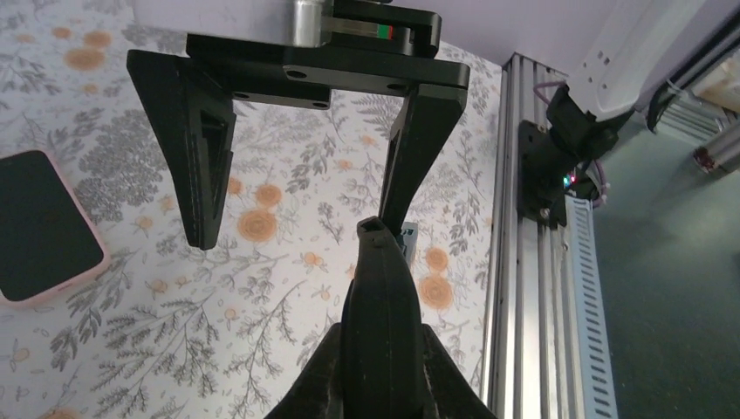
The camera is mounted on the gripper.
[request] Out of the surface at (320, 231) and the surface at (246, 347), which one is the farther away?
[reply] the surface at (320, 231)
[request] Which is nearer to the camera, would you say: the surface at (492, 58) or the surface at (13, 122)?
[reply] the surface at (13, 122)
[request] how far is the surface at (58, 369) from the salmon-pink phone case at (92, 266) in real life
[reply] 3.2 inches
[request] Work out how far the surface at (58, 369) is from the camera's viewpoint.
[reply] 11.2 inches
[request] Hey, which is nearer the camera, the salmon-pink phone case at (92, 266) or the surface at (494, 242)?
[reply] the salmon-pink phone case at (92, 266)
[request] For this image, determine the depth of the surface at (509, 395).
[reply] 14.5 inches
